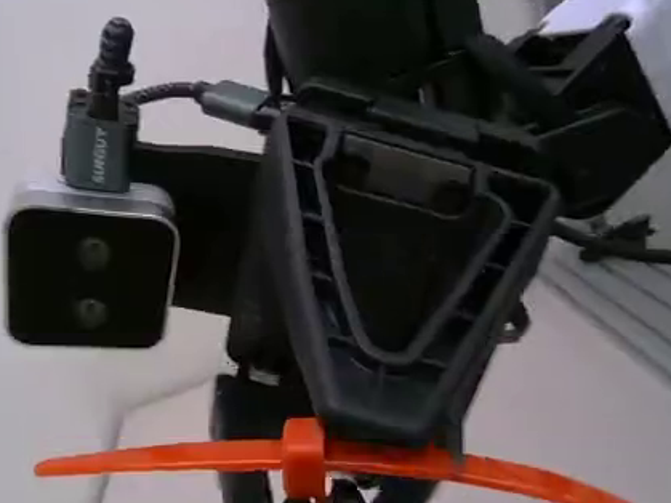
In camera coordinates, the spot at (420, 47) has a depth of 0.22 meters.
Relative to the spot at (341, 462), the spot at (572, 165) is further back by 0.14 meters.
Taking depth into account, the spot at (76, 245) and the spot at (260, 2) are 0.73 meters apart.
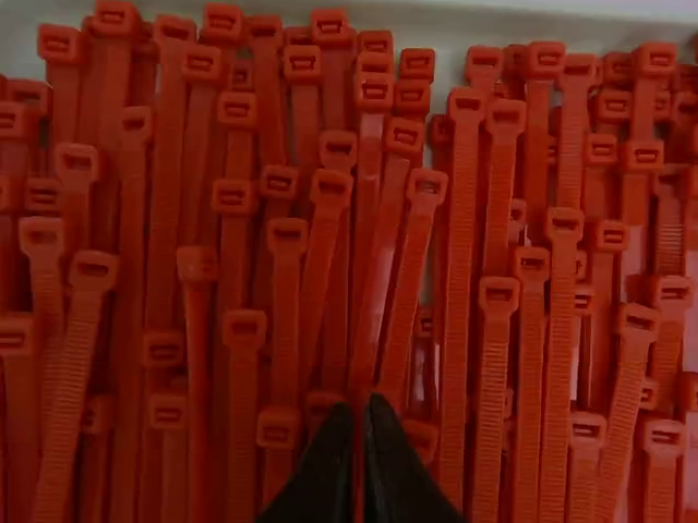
In camera coordinates, the spot at (143, 450) has a depth of 0.10 meters.
Taking depth into account, the spot at (641, 366) and the spot at (434, 47) are 0.10 meters apart.
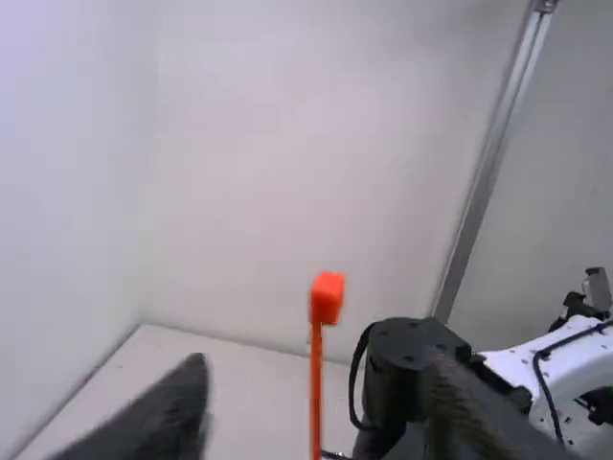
In camera coordinates, the spot at (320, 34) has a depth of 0.82 meters.
Taking depth into account, the spot at (585, 101) and the spot at (320, 34) are 0.60 meters apart.
